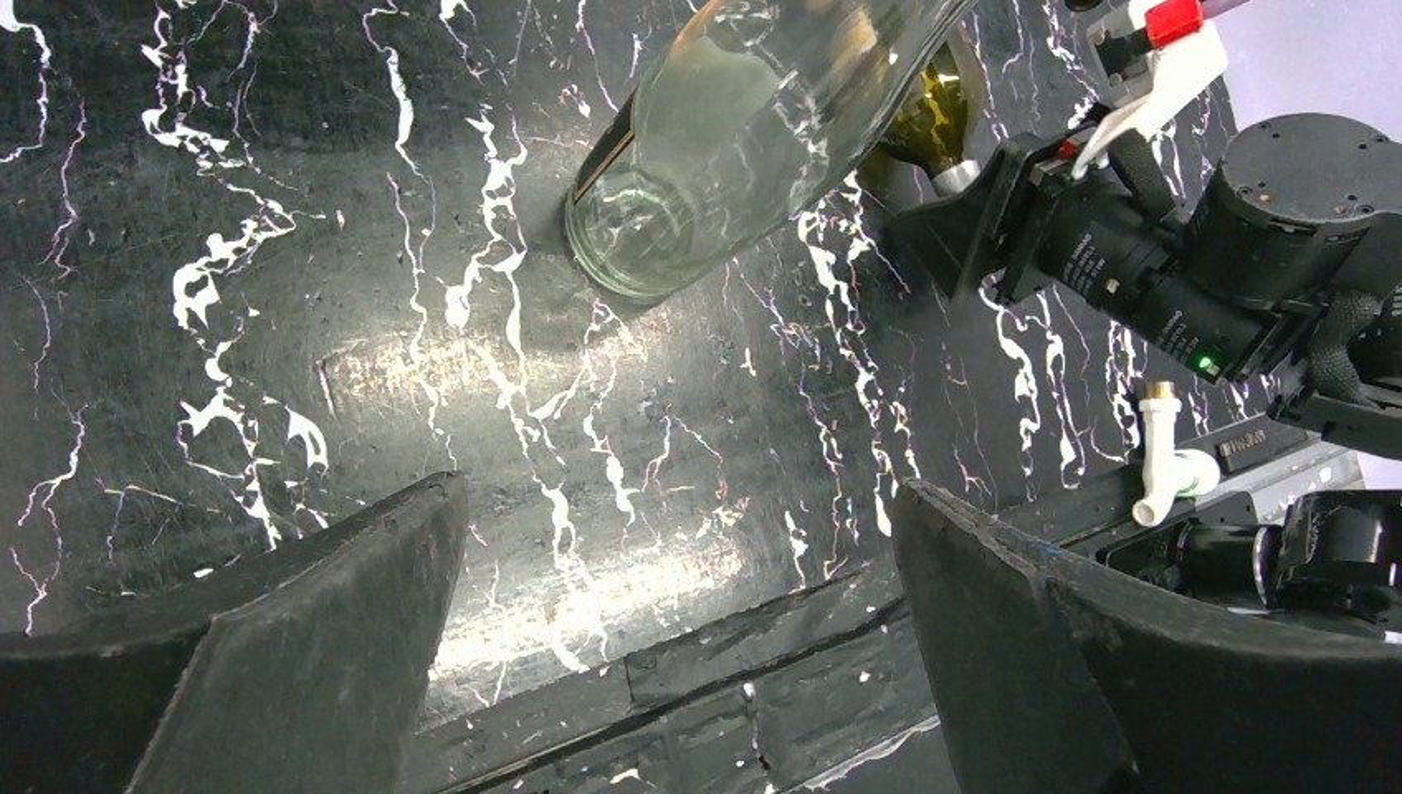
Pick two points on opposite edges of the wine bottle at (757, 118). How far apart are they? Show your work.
True span ~ 7.4 cm
Opposite edges: (671, 44), (833, 183)
Span in pixels = sqrt((833 - 671)**2 + (183 - 44)**2) = 213 px
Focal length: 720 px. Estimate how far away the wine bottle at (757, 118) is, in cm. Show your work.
Distance = focal length * true span / span in pixels = 720 * 7.4 / 213 = 25.0 cm
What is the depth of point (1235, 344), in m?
0.316
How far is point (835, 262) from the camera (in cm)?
44.3
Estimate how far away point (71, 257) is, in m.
0.278
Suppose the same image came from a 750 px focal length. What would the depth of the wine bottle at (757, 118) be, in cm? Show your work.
Distance = focal length * true span / span in pixels = 750 * 7.4 / 213 = 26.1 cm
